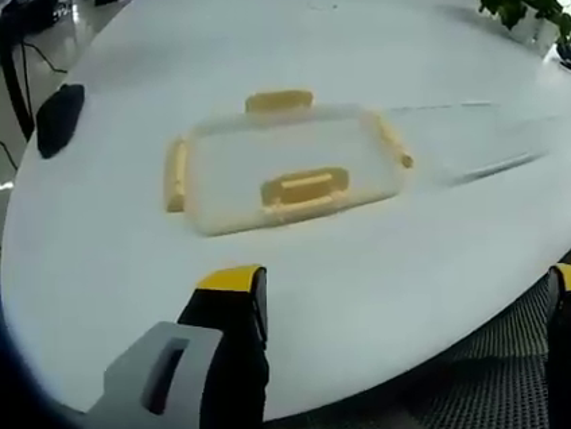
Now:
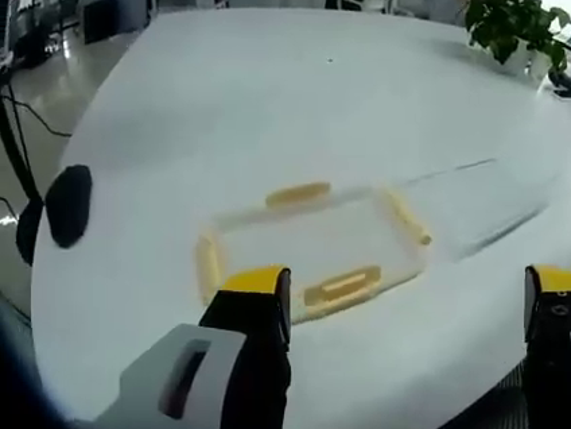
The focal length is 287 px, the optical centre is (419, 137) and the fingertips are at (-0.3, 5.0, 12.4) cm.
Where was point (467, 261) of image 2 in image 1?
[452, 190]
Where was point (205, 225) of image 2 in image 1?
[183, 132]
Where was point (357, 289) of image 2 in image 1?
[321, 195]
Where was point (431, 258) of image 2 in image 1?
[412, 181]
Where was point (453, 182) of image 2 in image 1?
[444, 117]
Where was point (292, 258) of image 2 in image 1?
[261, 162]
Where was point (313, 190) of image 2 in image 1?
[294, 99]
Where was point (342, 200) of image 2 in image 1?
[326, 116]
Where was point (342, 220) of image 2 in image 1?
[322, 134]
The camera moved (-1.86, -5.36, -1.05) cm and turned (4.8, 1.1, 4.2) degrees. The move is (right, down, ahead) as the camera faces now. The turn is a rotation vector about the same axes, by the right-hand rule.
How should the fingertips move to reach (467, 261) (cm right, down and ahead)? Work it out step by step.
Match in image 1: (452, 190)
Lens distortion: too large to triangulate
Estimated depth ≈ 25.8 cm
Right of the camera ≈ 4.7 cm
Down from the camera ≈ 12.0 cm
Offset = (right, down, depth) - fingertips = (4.7, 12.0, 25.8) - (-0.3, 5.0, 12.4) = (5.0, 7.0, 13.4) cm
Between the fingers? no
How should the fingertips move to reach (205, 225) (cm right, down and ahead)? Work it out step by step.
Match in image 1: (183, 132)
Lens distortion: too large to triangulate
Estimated depth ≈ 19.7 cm
Right of the camera ≈ -19.5 cm
Down from the camera ≈ 8.0 cm
Offset = (right, down, depth) - fingertips = (-19.5, 8.0, 19.7) - (-0.3, 5.0, 12.4) = (-19.2, 3.0, 7.3) cm
Between the fingers? no
